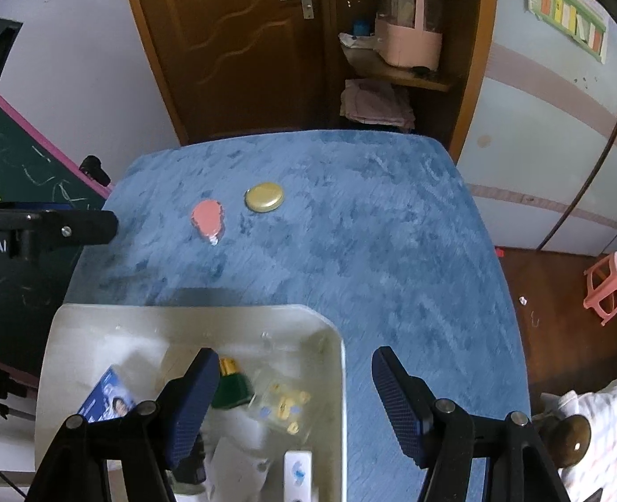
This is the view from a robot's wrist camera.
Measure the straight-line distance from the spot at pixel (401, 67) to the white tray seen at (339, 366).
34.3 in
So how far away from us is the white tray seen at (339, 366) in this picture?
7.0 in
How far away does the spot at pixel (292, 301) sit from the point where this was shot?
11.6 in
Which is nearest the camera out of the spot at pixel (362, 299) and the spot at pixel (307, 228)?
The spot at pixel (362, 299)
